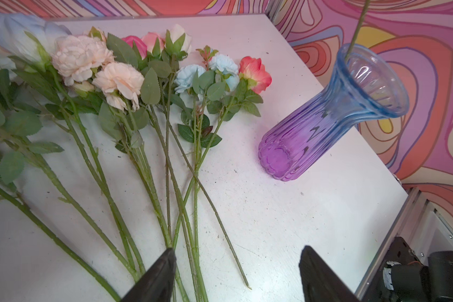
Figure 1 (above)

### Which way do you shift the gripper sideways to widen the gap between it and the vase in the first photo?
Left.

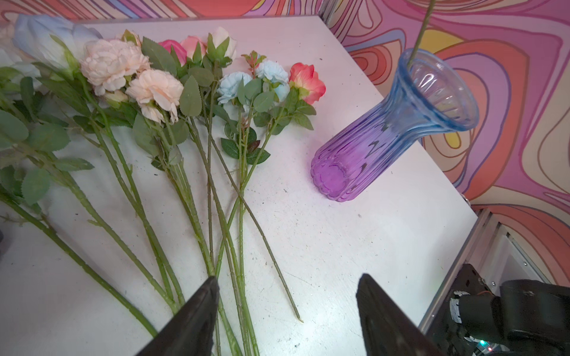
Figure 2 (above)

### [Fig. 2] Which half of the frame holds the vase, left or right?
Right.

